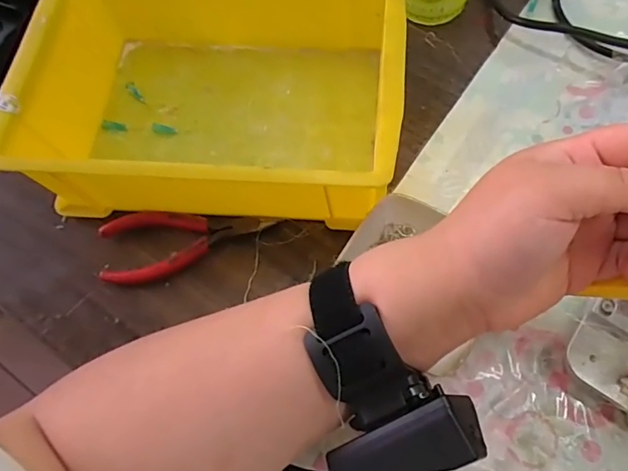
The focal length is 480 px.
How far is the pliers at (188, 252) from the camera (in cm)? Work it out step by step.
Edges: (103, 225), (274, 225)
Physical size across the line of sight ≈ 11.7 cm
Size in the image = 274 − 103 = 171 px
Distance from the camera = focal length × physical size ÷ size in the image = 480 × 11.7 ÷ 171 = 32.8 cm
